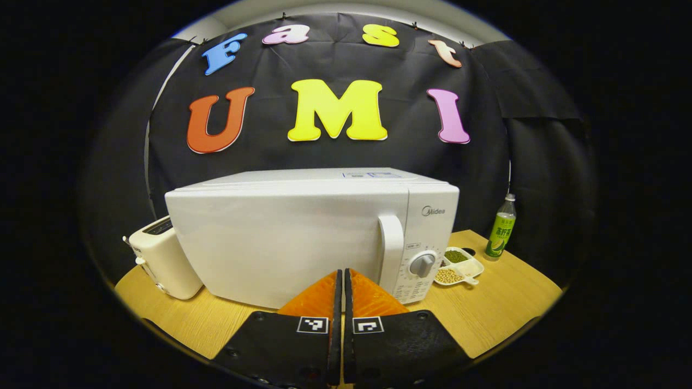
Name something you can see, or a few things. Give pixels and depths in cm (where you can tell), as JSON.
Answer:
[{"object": "round dial", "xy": [422, 264], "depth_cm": 19.7}, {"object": "white divided dish", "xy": [457, 265], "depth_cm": 32.6}, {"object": "cream toaster", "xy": [164, 261]}, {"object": "microwave oven", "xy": [303, 233], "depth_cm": 17.3}, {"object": "green-labelled bottle", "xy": [501, 227]}]

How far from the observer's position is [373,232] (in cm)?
18.0

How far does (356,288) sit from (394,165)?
1.730 ft

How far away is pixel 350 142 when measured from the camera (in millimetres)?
562

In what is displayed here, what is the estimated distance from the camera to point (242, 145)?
0.516 meters

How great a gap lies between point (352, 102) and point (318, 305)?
63.8cm

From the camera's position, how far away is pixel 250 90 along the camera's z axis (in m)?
0.482

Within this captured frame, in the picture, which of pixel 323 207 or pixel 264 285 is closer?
pixel 323 207

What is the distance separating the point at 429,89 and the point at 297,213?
2.447 feet

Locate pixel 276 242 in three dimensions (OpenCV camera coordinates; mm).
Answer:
(-76, 59, 174)

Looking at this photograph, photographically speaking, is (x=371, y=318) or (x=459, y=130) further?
(x=459, y=130)

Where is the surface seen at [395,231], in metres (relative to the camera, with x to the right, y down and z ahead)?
(0.048, 0.040, 0.160)

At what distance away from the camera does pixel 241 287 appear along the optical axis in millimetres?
193

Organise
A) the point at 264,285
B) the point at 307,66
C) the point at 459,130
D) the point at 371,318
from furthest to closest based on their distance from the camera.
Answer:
1. the point at 459,130
2. the point at 307,66
3. the point at 264,285
4. the point at 371,318

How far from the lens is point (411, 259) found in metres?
0.199

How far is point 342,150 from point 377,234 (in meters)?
0.443

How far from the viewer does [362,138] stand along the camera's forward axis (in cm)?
55.9

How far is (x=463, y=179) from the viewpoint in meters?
0.600
